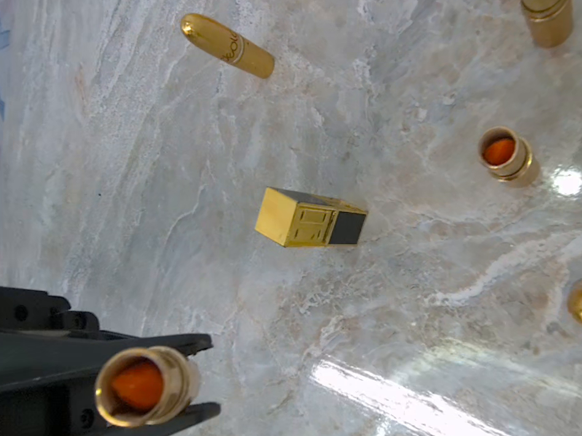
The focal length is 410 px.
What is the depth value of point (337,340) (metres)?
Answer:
0.269
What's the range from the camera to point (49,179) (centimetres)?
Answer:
52.0
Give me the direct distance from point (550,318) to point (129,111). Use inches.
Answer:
15.5
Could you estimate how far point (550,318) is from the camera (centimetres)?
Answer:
19.3
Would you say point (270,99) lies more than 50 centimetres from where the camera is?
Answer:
No.
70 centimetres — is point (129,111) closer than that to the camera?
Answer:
Yes.
